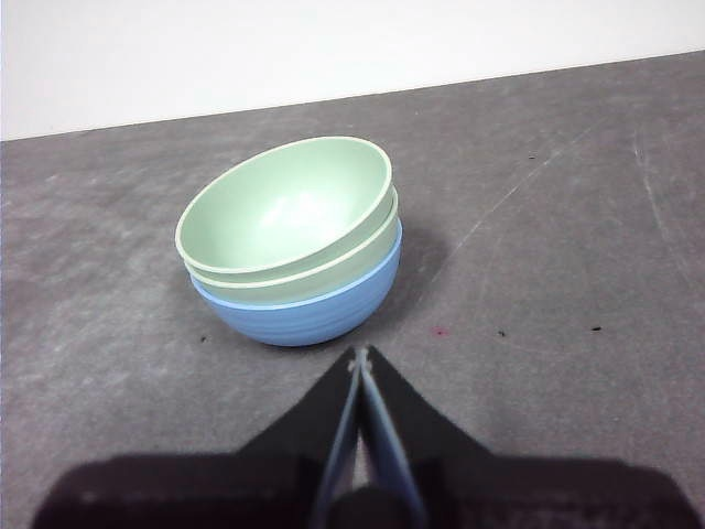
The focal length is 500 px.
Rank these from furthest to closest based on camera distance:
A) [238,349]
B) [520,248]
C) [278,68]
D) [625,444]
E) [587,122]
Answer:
[278,68]
[587,122]
[520,248]
[238,349]
[625,444]

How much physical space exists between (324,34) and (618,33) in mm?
390

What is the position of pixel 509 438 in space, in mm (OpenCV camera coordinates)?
(72, 86, 244)

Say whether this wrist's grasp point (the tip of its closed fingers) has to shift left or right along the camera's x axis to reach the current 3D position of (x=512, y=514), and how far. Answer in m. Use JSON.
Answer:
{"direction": "right", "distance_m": 0.016}

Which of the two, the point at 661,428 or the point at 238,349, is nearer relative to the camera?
the point at 661,428

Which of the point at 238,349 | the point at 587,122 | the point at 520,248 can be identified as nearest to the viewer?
the point at 238,349

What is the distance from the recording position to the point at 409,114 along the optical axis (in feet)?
2.111

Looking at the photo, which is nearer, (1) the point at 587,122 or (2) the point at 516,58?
(1) the point at 587,122

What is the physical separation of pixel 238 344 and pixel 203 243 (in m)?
0.071

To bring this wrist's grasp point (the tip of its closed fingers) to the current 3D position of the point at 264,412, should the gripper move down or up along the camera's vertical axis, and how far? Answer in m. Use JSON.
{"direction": "down", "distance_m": 0.058}

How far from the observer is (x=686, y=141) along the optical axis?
46.1cm

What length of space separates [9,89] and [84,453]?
75.3cm

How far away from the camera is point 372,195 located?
12.41 inches

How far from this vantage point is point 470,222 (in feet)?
1.335

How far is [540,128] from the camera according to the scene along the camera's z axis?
0.539 meters

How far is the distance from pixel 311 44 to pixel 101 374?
0.544 meters

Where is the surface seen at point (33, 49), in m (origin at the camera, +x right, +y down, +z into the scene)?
(-0.491, -0.321, 0.744)

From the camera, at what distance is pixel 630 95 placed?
0.571 metres

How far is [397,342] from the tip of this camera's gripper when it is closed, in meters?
0.179

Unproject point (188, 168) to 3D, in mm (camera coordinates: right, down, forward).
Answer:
(-211, -116, 609)

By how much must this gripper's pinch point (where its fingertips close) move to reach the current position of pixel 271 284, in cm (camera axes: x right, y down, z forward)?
(-4.6, -1.5, 12.1)

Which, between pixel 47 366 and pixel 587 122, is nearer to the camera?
pixel 47 366

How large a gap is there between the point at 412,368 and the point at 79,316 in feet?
0.869

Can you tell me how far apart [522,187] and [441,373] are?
0.737 ft

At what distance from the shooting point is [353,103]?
724 millimetres

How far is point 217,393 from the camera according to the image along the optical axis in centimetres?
29.7

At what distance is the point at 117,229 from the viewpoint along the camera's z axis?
49.9cm
